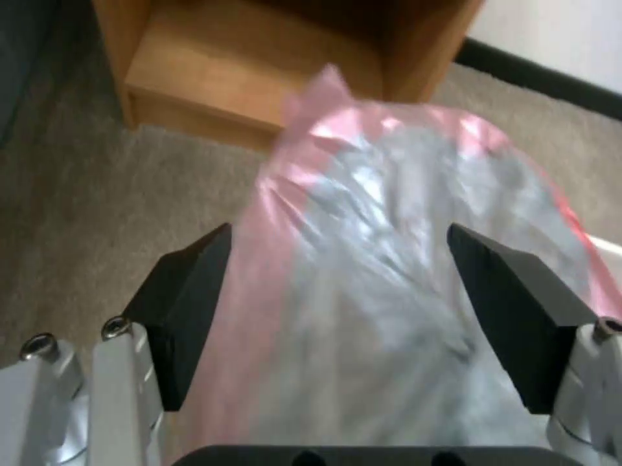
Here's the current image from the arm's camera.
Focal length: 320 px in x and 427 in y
the surface at (x=203, y=177) depth ... 481 mm
distant one of the surface at (x=115, y=54), the surface at (x=250, y=96) ... the surface at (x=250, y=96)
the surface at (x=111, y=257) observed depth ... 413 mm
the surface at (x=34, y=223) distance from lens ... 402 mm
the surface at (x=111, y=93) camera depth ... 488 mm
estimated depth of the surface at (x=60, y=83) ... 472 mm
